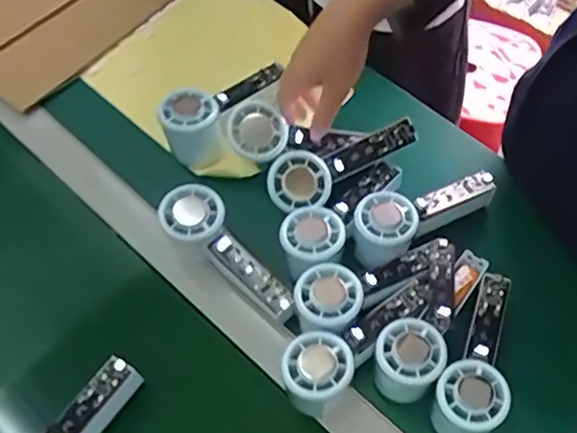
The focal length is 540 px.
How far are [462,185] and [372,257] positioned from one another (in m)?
0.11

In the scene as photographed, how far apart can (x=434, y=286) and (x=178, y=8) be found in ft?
1.65

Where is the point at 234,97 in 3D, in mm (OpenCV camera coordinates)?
(-50, -119, 612)

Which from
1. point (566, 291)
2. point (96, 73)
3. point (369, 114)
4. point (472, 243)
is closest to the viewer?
point (566, 291)

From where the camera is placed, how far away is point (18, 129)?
671mm

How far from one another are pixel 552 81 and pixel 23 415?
1.948 ft

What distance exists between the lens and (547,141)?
49.9cm

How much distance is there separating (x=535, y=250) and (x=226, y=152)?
34.1cm

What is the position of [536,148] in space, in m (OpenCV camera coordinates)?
(0.243, -0.066, 0.511)

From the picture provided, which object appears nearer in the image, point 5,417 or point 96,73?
point 5,417

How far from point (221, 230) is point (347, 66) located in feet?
0.59

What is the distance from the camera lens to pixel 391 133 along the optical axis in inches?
21.05

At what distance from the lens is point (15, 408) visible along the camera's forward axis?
1.854 ft

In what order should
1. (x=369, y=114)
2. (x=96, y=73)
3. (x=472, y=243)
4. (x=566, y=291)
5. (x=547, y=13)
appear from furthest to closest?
1. (x=547, y=13)
2. (x=96, y=73)
3. (x=369, y=114)
4. (x=472, y=243)
5. (x=566, y=291)

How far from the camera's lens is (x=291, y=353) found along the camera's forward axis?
0.43 metres

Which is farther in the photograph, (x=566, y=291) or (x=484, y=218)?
(x=484, y=218)

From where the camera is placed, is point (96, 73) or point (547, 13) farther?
point (547, 13)

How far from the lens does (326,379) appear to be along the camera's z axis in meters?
0.42

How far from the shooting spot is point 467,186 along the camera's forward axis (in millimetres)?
527

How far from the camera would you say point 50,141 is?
27.14 inches

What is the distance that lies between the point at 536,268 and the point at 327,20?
293mm

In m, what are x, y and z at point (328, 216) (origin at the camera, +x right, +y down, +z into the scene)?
(0.039, 0.002, 0.504)

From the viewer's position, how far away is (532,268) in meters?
0.50
